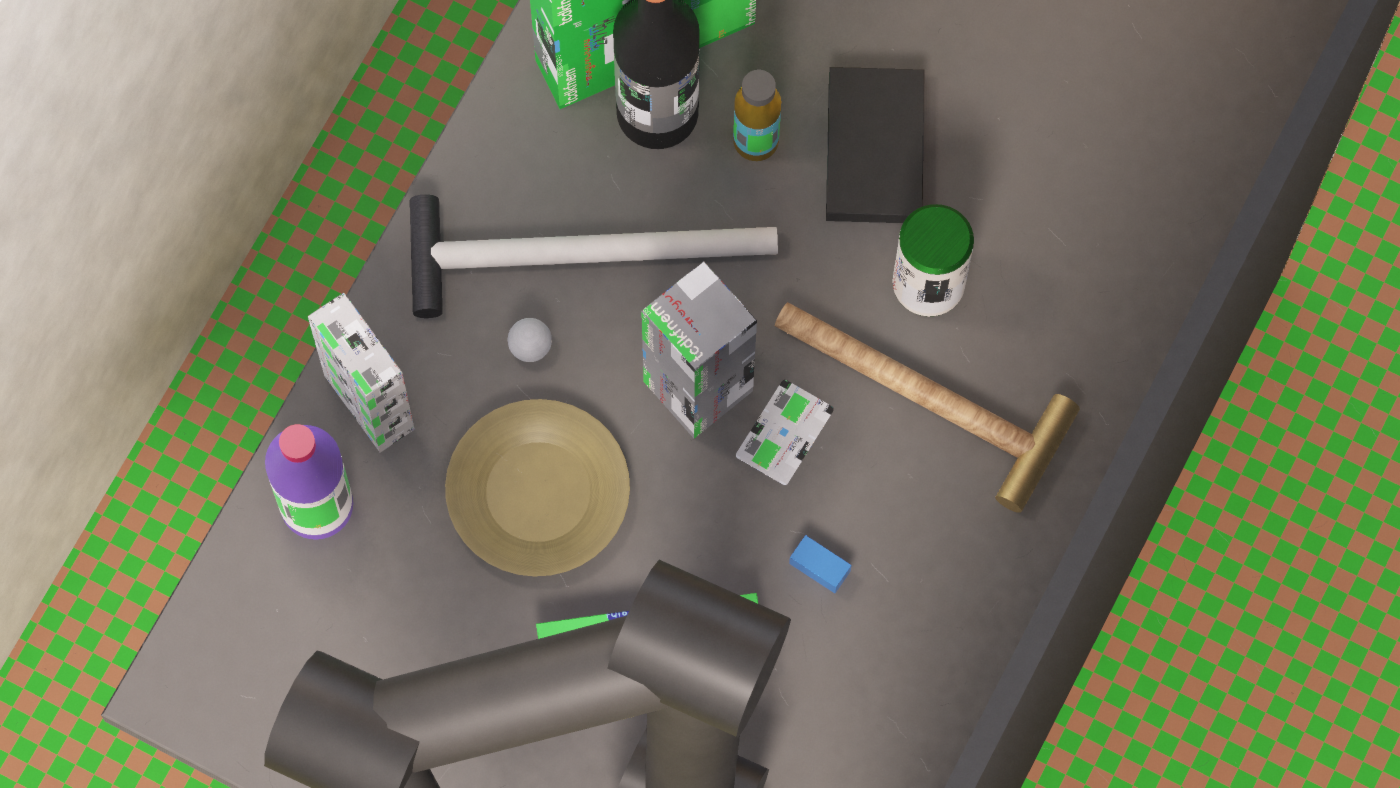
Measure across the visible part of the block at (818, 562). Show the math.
Real size ≈ 5.0 cm
Opposite edges: (796, 548), (843, 579)
Size in the image = √((843 − 796)² + (579 − 548)²) = 56 px
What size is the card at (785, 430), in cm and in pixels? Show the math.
Real size ≈ 8.5 cm
Opposite edges: (760, 471), (809, 393)
Size in the image = √((809 − 760)² + (471 − 393)²) = 92 px
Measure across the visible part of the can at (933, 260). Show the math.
Real size ≈ 6.4 cm
Opposite edges: (896, 254), (968, 266)
Size in the image = √((968 − 896)² + (266 − 254)²) = 73 px
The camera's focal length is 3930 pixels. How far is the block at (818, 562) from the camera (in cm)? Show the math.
Depth = focal length × real size ÷ size in the image = 3930 × 5.0 ÷ 56 = 350.9 cm
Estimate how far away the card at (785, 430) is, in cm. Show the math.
Depth = focal length × real size ÷ size in the image = 3930 × 8.5 ÷ 92 = 363.1 cm
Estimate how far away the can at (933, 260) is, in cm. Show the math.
Depth = focal length × real size ÷ size in the image = 3930 × 6.4 ÷ 73 = 344.5 cm
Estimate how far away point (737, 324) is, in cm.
335.6
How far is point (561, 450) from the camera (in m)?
3.52
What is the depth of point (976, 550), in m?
3.50
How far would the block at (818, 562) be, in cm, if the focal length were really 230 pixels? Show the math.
Depth = focal length × real size ÷ size in the image = 230 × 5.0 ÷ 56 = 20.5 cm
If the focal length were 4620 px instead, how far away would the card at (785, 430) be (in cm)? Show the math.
Depth = focal length × real size ÷ size in the image = 4620 × 8.5 ÷ 92 = 426.8 cm
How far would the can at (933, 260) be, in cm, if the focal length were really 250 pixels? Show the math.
Depth = focal length × real size ÷ size in the image = 250 × 6.4 ÷ 73 = 21.9 cm
